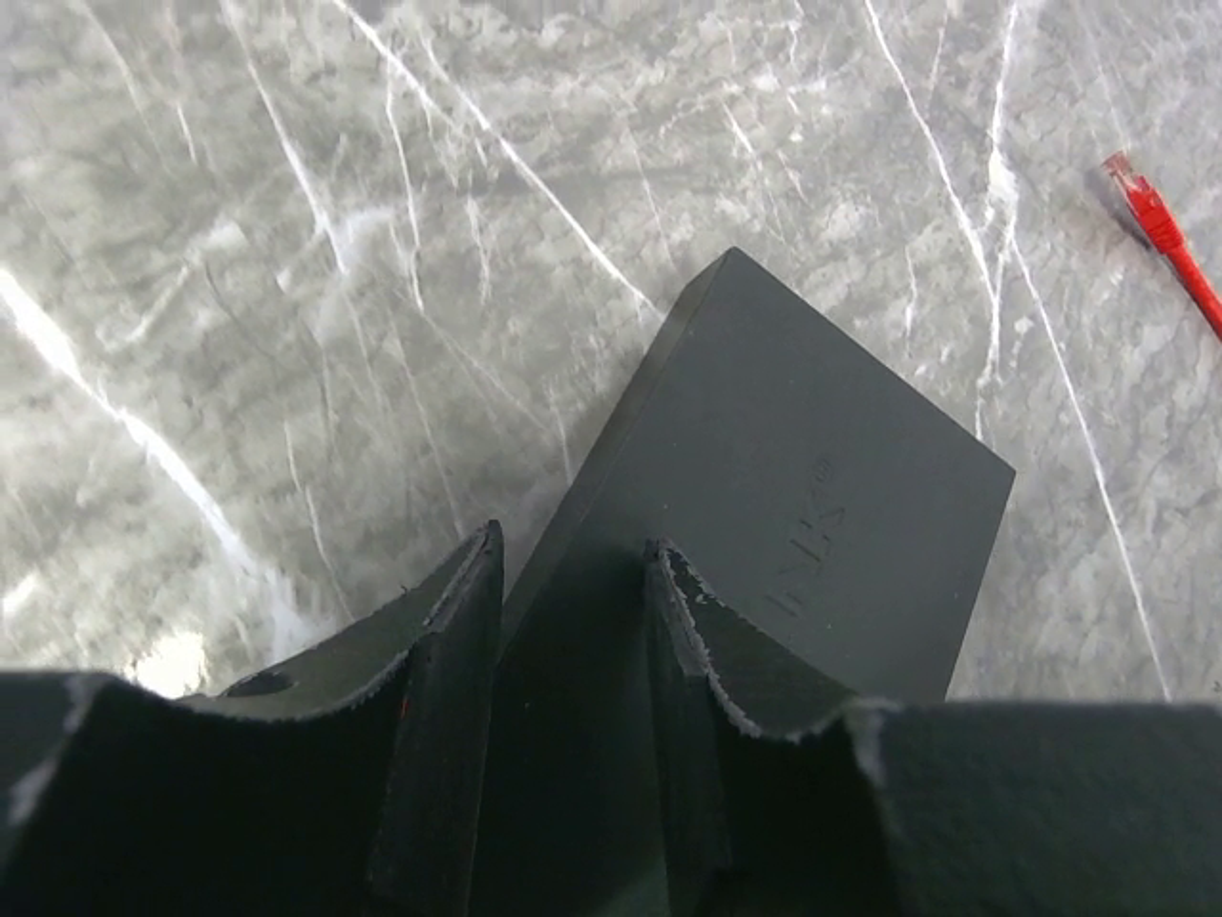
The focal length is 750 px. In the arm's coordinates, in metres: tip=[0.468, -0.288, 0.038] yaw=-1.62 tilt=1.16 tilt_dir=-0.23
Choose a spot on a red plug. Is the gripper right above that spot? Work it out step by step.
Red plug: at (1152, 214)
Spot straight below the gripper: (578, 552)
Gap right in the image ~ 0.231 m
Gap up in the image ~ 0.144 m
Image right, in the arm's axes = (cos(yaw), sin(yaw)) = (cos(-1.62), sin(-1.62)) = (-0.049, -0.999)
Image up, in the arm's axes = (-sin(yaw), cos(yaw)) = (0.999, -0.049)
Move = gap right * image right + gap up * image up = 0.231 * (-0.049, -0.999) + 0.144 * (0.999, -0.049) = (0.133, -0.238) m
Goal = tip + move = (0.468, -0.288) + (0.133, -0.238) = (0.601, -0.526) m
Length of the move = sqrt(0.133**2 + (-0.238)**2) = 0.273 m
Lined up (within 0.02 m)? 0.273 >= 0.02, so no
